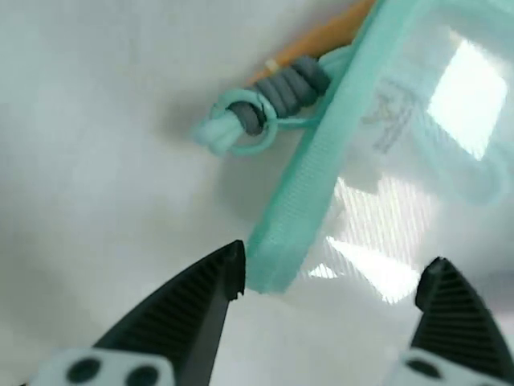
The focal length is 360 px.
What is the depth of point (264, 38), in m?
0.158
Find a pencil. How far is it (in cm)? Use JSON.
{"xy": [321, 36], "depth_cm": 15.3}
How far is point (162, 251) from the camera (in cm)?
19.8
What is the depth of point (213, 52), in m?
0.162
